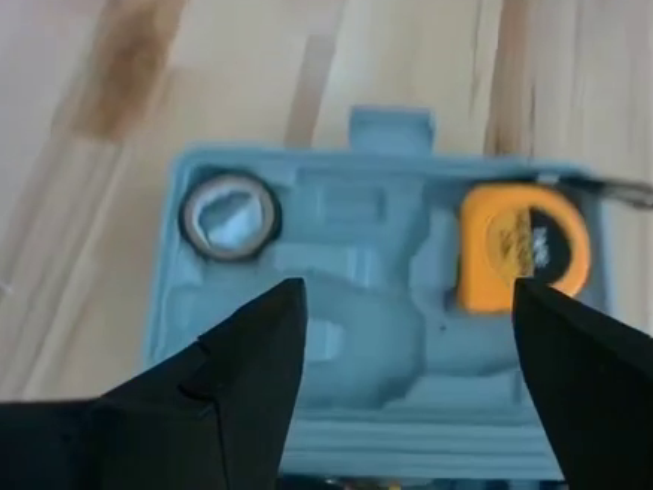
Prompt: How far does the hand need to go straight ahead to be even with the tool case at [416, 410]? Use millimeters.
Response: Approximately 72 millimetres

Prompt: How far should the fingers shift up or down, in the wrist frame, to be in line with the tool case? Use millimeters.
Response: Down by 93 millimetres

